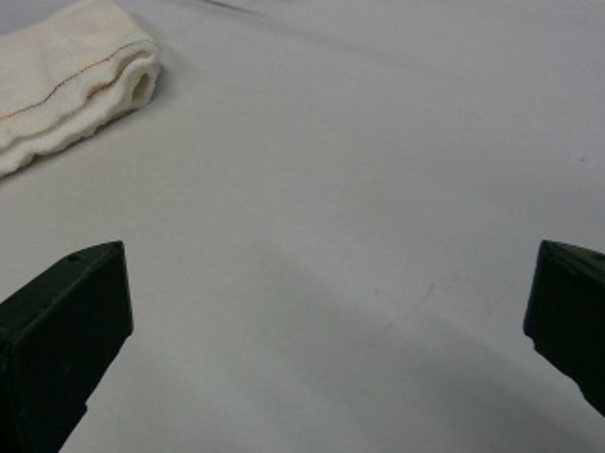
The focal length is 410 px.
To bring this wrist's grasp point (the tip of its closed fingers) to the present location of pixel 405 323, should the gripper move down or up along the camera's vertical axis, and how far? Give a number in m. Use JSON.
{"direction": "down", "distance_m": 0.025}

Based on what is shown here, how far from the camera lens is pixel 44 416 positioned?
0.062 metres

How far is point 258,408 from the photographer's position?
0.409 ft

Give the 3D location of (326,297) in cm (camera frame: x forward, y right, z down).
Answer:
(14.3, 0.8, 2.5)

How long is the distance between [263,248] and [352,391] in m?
0.063

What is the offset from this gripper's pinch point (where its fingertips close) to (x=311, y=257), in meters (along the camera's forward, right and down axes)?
(0.041, -0.002, 0.005)

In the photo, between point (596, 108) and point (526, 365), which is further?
point (596, 108)

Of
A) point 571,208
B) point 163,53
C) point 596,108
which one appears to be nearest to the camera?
point 571,208

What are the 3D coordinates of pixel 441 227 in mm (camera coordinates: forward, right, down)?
(151, 50, 0)

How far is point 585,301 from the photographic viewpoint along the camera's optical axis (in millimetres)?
75

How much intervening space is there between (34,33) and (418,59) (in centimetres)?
25.6

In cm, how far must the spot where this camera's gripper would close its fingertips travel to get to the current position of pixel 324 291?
3.6

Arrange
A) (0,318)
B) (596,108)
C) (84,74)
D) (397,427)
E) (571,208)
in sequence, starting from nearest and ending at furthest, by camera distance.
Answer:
(0,318) → (397,427) → (571,208) → (596,108) → (84,74)

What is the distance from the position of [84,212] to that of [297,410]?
0.137 metres

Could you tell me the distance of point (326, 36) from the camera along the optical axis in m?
0.241

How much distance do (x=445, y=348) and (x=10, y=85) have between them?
28.2cm

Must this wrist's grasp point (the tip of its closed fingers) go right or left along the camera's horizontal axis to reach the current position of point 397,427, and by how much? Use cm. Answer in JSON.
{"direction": "right", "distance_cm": 2.2}

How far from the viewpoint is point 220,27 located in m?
0.273

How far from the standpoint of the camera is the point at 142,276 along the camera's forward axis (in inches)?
6.37

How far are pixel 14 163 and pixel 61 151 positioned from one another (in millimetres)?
24

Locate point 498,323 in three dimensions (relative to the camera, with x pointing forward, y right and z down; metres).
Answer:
(0.127, 0.060, 0.030)

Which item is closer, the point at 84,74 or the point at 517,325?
the point at 517,325

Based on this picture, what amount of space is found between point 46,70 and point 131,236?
0.149 m

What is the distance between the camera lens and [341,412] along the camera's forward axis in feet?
0.394

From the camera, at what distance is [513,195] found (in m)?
0.154

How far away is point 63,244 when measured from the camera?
18.0cm
